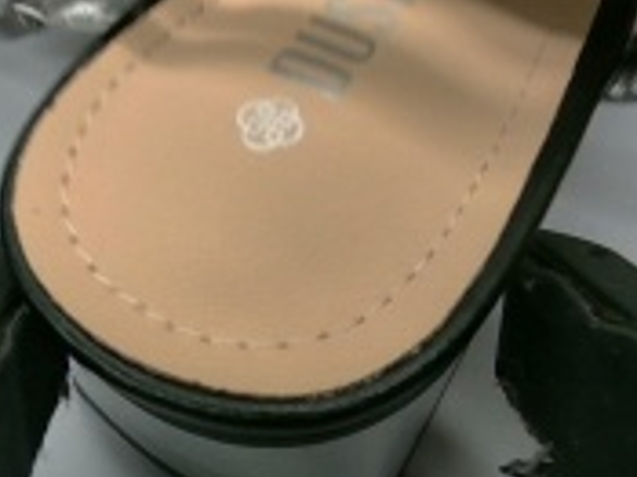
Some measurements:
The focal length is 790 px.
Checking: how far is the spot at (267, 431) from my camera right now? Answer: The depth is 6.4 centimeters.
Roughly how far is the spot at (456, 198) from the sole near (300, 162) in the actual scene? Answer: roughly 1.5 centimeters
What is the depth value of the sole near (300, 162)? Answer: Depth: 7.5 centimeters.
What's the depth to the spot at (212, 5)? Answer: About 8.6 centimeters from the camera.
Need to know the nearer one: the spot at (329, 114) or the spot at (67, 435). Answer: The spot at (329, 114).
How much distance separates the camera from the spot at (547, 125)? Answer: Roughly 7.9 centimeters from the viewpoint.
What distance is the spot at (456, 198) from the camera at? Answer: It's about 7.4 centimeters away.
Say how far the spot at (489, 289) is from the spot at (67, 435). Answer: The distance is about 7.4 centimeters.
